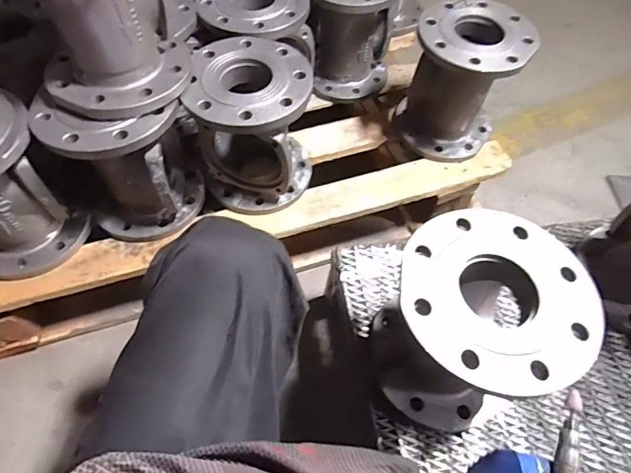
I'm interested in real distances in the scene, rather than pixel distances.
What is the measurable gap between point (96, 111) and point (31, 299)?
1.087 ft

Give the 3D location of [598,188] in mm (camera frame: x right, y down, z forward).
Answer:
(730, -125, 1071)

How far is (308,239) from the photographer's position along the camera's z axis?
869 mm

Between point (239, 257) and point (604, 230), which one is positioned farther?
point (604, 230)

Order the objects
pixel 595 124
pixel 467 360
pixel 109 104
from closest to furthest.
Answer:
pixel 467 360, pixel 109 104, pixel 595 124

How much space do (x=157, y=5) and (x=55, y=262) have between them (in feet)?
1.41

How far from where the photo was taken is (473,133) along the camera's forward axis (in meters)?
0.85

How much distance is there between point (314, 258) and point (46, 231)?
19.10 inches

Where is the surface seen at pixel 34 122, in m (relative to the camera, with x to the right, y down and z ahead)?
(-0.374, -0.151, 0.553)

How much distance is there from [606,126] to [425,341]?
1.08 m

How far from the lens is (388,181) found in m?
0.81

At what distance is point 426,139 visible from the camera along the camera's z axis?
827 mm

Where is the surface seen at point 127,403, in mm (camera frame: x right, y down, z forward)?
(-156, 139, 348)

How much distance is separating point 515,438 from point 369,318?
0.799ft

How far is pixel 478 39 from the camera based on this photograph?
699 millimetres

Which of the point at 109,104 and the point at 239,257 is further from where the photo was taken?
the point at 109,104

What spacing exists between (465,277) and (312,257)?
0.43 meters

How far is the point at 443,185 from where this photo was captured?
2.617ft

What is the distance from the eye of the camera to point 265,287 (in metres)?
0.40

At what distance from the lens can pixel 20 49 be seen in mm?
621

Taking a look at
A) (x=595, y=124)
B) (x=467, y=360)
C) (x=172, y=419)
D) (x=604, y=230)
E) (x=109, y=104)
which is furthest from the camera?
(x=595, y=124)

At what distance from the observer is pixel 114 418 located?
34.9 cm

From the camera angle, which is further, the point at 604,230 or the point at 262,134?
the point at 604,230
